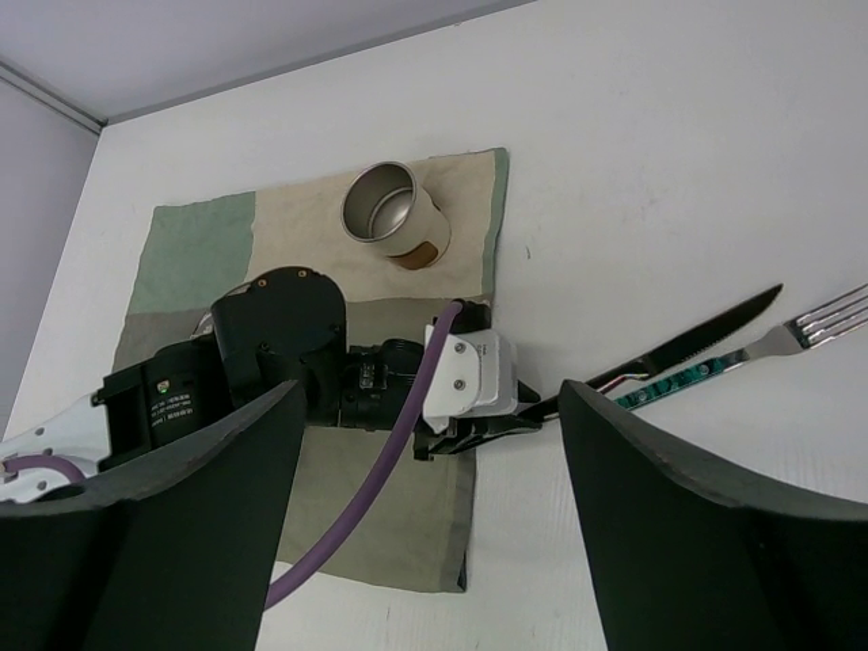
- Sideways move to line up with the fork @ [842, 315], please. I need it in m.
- 0.275 m to the right.
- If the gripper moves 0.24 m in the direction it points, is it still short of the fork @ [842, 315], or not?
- Nope.
